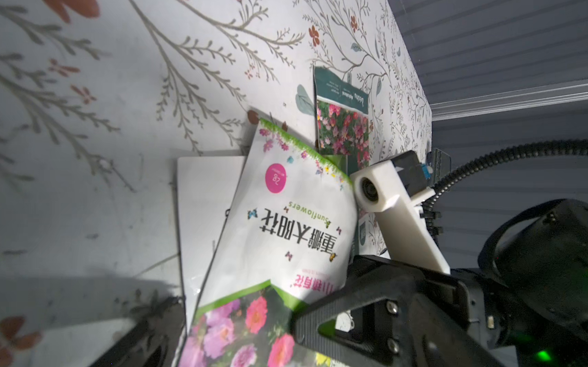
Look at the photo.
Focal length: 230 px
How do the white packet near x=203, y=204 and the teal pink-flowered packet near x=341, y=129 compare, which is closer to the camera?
The white packet is closer to the camera.
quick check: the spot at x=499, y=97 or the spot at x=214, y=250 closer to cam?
The spot at x=214, y=250, by the look of it.
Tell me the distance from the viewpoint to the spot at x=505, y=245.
166 millimetres or so.
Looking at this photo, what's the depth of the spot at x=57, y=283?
69 millimetres.
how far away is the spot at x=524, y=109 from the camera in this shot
629 millimetres, roughly.
